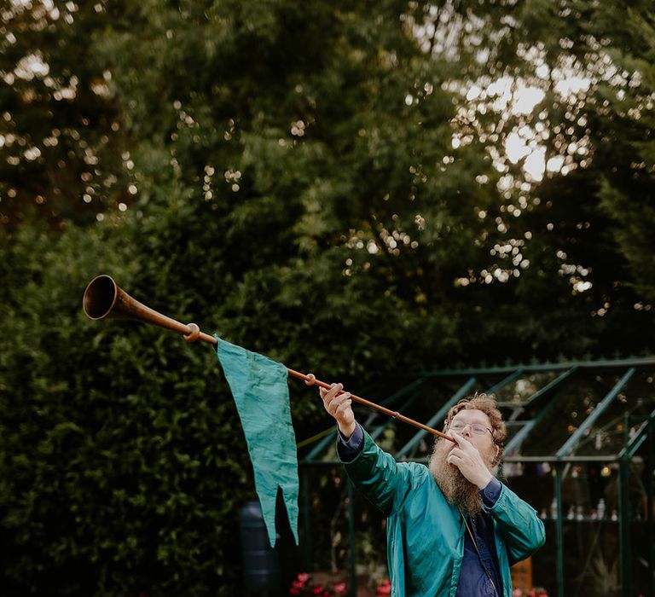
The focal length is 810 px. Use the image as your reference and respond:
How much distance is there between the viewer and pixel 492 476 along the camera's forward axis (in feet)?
10.5

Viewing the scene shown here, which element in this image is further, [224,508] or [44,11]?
[44,11]

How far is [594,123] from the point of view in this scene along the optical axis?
8.70m

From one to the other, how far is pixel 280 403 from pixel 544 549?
4.59m

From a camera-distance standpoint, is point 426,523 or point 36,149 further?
point 36,149

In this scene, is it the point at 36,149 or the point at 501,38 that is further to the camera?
the point at 36,149

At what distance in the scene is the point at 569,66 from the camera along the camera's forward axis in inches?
339

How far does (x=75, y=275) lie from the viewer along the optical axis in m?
8.65

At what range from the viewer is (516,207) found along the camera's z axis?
9.76m

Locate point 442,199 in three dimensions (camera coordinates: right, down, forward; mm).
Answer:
(1223, -1050, 8656)

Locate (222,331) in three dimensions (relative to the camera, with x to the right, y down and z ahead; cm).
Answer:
(-109, 34, 841)

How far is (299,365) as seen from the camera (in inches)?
344

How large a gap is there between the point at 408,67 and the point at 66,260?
4320 millimetres

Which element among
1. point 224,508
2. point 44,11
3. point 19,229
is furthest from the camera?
point 44,11

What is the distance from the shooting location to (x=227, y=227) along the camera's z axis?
9.09 m

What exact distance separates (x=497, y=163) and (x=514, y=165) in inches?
8.0

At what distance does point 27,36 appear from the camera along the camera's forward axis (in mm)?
13312

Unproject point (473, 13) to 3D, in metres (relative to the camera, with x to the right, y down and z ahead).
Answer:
(1.64, -3.20, 9.11)

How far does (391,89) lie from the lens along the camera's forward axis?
874cm

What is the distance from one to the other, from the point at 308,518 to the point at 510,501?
565 cm

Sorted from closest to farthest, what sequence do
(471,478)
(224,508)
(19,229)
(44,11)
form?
(471,478) → (224,508) → (19,229) → (44,11)

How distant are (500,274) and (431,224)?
1.80 meters

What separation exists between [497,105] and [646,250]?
253 centimetres
